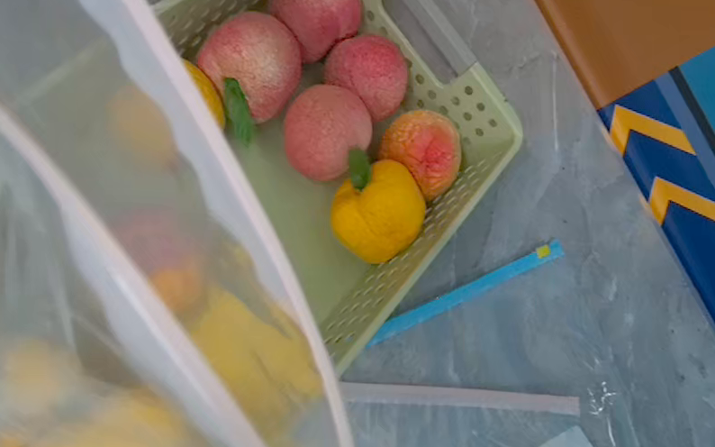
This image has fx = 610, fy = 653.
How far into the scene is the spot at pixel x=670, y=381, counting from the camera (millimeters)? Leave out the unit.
578
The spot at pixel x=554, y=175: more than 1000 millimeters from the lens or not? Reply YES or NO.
NO
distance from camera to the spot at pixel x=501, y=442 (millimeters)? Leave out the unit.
474
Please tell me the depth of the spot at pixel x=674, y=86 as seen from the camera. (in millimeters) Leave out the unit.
584
